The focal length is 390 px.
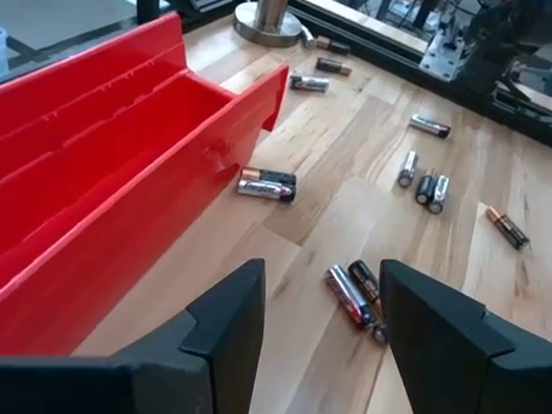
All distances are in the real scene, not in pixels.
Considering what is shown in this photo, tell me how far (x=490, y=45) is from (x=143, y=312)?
0.53m

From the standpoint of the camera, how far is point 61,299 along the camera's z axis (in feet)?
0.59

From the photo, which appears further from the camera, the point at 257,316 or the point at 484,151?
the point at 484,151

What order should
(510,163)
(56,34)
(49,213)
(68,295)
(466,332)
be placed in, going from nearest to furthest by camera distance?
(466,332)
(68,295)
(49,213)
(510,163)
(56,34)

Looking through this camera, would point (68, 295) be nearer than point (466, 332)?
No

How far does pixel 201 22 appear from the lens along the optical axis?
535mm

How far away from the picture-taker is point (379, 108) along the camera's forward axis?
494 millimetres

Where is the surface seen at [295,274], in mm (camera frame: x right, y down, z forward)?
(15, 51, 296)

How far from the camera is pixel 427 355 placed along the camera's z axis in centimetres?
7.6

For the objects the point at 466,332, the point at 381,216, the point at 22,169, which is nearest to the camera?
the point at 466,332

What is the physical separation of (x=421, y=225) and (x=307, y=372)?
18.7 centimetres

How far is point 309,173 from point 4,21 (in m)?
2.35

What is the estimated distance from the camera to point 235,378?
0.07 metres

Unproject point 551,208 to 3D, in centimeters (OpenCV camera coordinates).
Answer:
(31.3, 0.1, 43.0)

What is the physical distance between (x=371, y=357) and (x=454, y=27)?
61.6 cm

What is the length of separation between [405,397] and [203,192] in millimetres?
196

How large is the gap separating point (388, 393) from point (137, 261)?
0.18 metres

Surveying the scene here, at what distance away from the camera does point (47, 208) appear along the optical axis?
0.894 feet

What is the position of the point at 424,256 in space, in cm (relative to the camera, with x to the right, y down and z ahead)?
(12.9, 4.3, 33.6)

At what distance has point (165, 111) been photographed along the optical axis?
0.35 meters

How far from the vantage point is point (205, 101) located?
0.35 m

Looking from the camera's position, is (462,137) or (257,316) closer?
(257,316)

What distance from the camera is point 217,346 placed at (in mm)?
60
